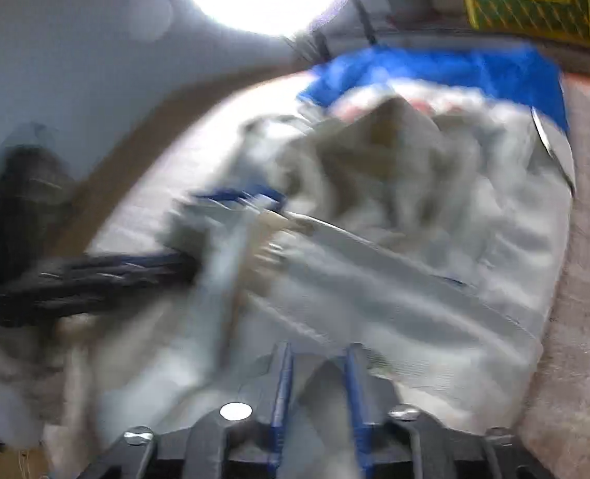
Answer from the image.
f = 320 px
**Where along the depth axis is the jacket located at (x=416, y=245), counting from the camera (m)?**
Approximately 0.159 metres

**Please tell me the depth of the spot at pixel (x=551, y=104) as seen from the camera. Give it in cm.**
Approximately 17.9 centimetres

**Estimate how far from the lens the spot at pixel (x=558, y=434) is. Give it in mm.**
Approximately 87 millimetres

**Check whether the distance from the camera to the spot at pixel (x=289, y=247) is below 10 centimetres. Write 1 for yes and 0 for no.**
0

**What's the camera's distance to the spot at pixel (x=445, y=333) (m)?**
Approximately 0.114 metres

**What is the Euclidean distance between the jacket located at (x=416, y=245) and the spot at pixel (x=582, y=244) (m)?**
Approximately 0.111 metres

